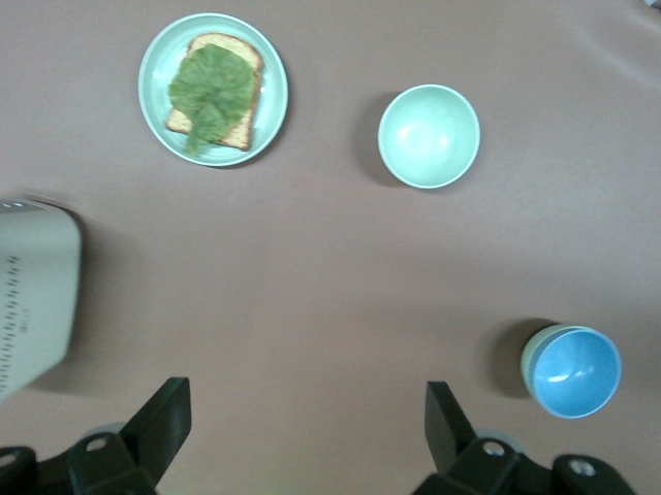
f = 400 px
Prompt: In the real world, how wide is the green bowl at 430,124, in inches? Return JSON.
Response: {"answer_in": 5.4}

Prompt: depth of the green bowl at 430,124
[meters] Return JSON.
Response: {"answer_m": 0.569}

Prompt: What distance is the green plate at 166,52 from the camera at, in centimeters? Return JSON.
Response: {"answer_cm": 54.1}

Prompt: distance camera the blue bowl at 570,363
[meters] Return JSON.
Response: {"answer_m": 0.623}

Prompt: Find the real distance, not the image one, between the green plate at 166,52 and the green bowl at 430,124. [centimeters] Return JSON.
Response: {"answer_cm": 37.7}

